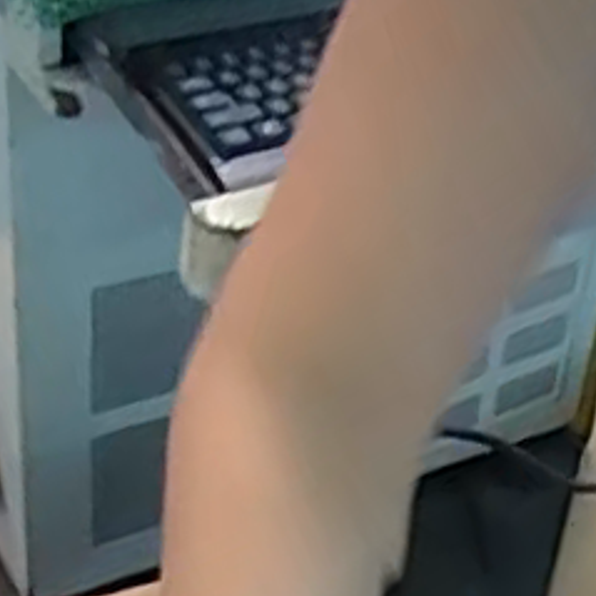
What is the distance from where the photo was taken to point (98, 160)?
109.4 centimetres

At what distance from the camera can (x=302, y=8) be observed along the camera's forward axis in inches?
38.14

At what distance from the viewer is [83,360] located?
1.240 metres

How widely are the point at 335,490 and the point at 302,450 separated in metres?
0.016

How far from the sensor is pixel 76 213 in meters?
1.121

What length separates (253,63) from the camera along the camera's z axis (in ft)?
3.017

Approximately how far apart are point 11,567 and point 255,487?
1055 millimetres

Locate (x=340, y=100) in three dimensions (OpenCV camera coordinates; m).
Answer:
(0.011, -0.050, 0.348)

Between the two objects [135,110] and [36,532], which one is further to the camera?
[36,532]

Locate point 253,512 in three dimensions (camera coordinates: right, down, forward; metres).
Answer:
(-0.012, 0.057, 0.378)

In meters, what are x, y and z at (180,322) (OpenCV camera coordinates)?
(-0.106, 0.022, 1.265)

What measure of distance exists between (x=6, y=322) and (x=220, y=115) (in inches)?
20.04

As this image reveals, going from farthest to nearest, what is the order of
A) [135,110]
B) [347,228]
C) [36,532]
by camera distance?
1. [36,532]
2. [135,110]
3. [347,228]

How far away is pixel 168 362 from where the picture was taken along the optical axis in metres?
1.294

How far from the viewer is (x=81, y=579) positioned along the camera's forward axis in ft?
4.528

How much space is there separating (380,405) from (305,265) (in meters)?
0.043

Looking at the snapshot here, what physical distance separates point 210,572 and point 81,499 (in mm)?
979

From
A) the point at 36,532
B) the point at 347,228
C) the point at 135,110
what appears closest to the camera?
the point at 347,228

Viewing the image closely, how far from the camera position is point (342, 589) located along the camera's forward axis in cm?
38.2

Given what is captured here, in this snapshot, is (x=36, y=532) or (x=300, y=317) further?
(x=36, y=532)

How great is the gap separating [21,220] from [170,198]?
5.24 inches

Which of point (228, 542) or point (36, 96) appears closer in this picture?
point (228, 542)

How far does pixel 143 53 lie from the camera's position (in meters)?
0.930
